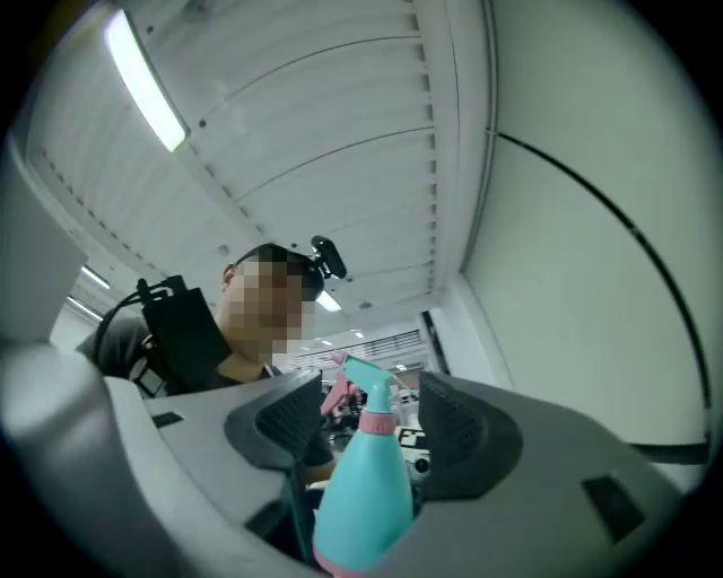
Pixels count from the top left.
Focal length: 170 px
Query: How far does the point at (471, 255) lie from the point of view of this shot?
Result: In camera coordinates, the point at (471, 255) has a depth of 6.1 feet.
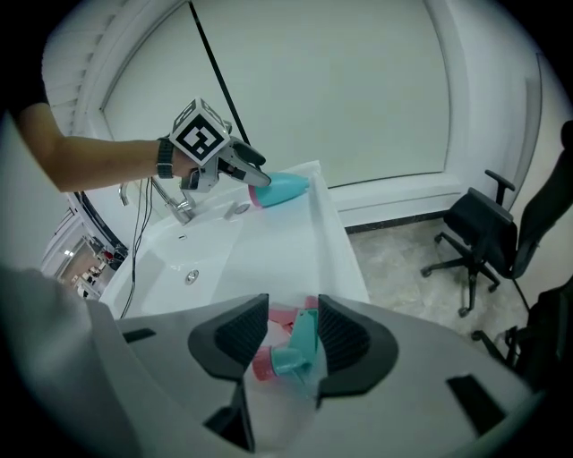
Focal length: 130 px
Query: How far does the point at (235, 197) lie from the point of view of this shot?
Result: In camera coordinates, the point at (235, 197) has a depth of 1.4 feet.
